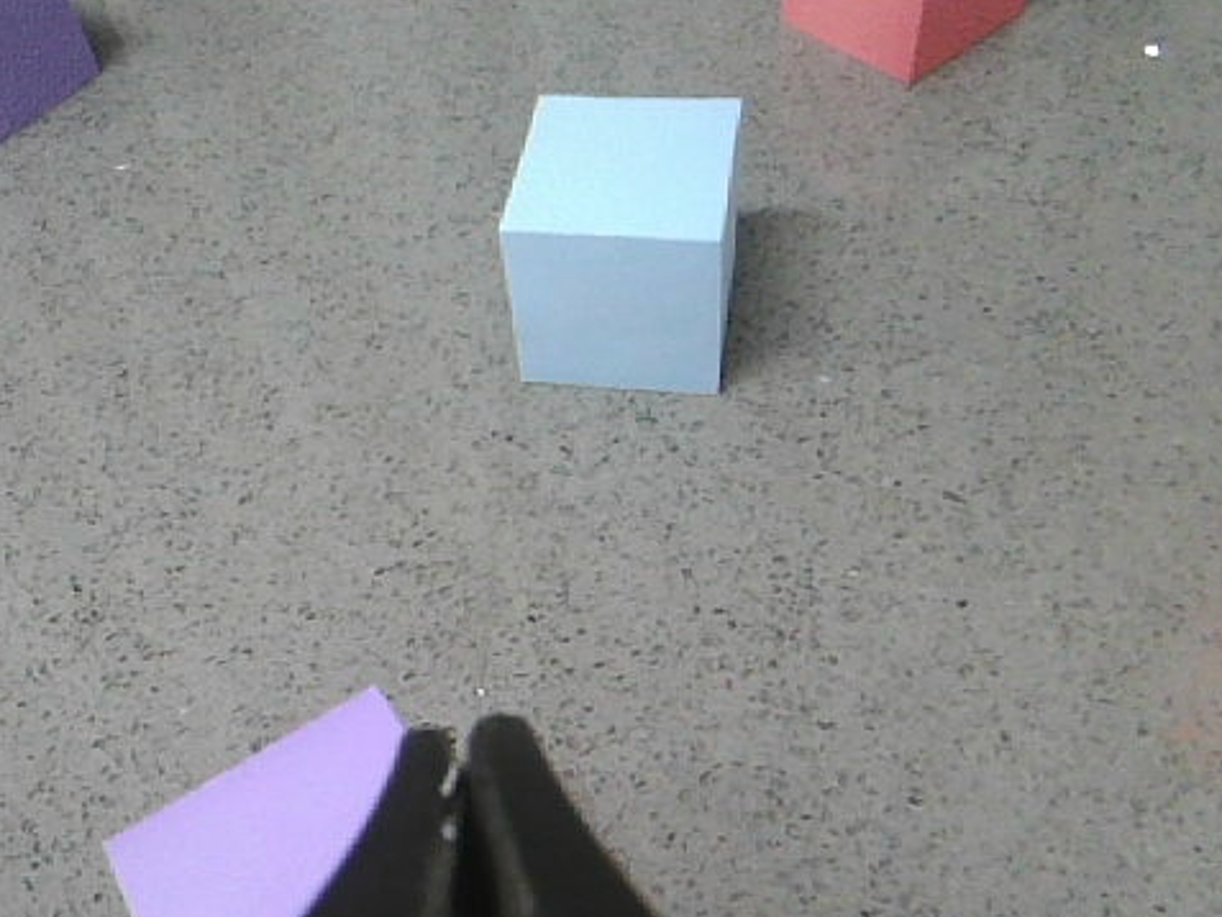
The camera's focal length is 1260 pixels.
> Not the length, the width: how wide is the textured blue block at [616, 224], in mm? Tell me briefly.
roughly 61 mm
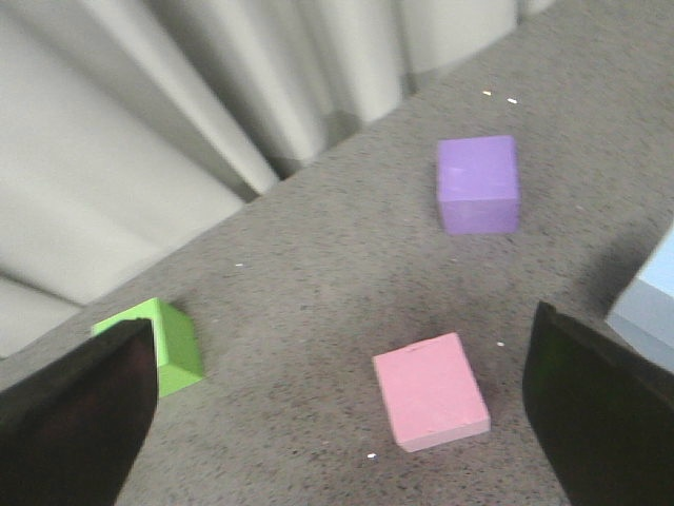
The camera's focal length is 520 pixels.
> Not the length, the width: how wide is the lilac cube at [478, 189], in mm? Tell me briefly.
roughly 60 mm
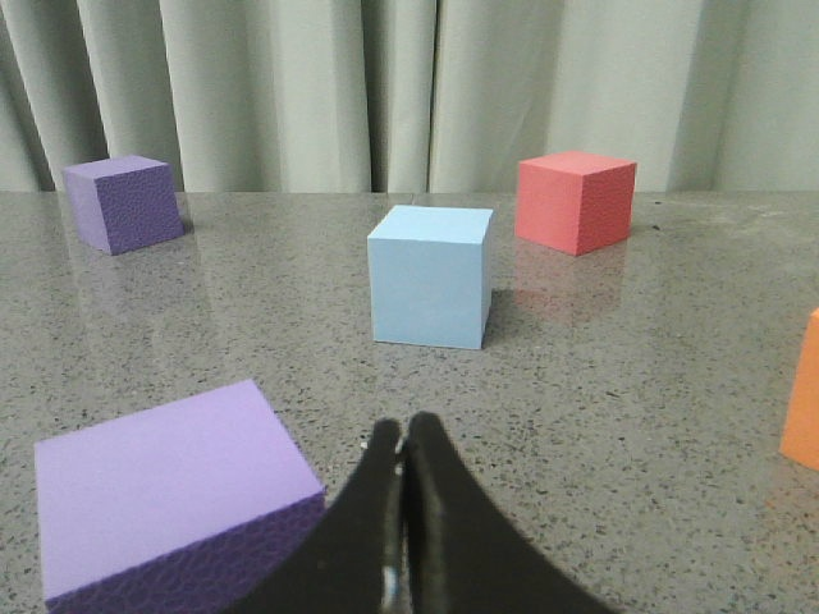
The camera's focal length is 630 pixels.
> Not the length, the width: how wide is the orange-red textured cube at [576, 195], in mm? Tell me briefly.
roughly 82 mm
